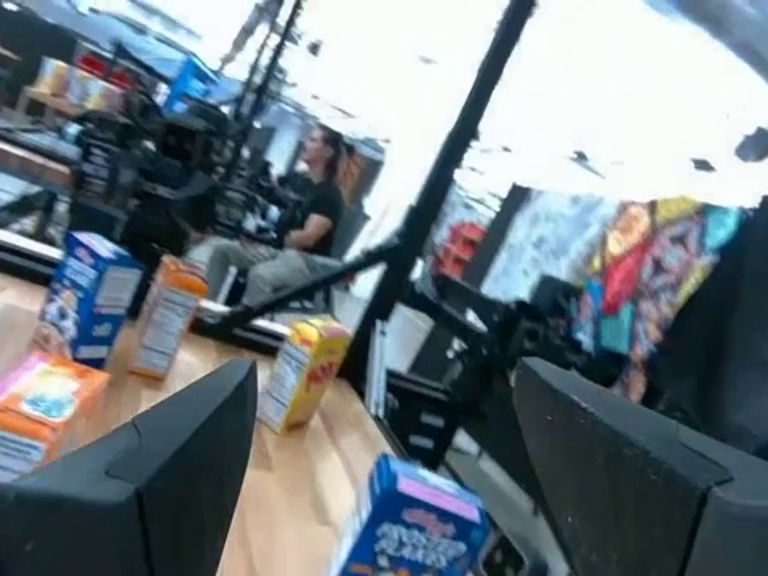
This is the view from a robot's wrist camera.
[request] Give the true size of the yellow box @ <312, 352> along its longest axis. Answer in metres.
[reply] roughly 0.136 m
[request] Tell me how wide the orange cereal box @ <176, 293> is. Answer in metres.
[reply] roughly 0.054 m
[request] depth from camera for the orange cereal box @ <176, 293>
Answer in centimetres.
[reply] roughly 54.8 cm
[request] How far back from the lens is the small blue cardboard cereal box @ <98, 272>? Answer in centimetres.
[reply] roughly 49.0 cm
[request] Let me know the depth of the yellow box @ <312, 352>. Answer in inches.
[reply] roughly 21.9 in
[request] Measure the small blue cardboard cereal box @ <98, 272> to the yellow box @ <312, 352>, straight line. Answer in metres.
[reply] roughly 0.226 m
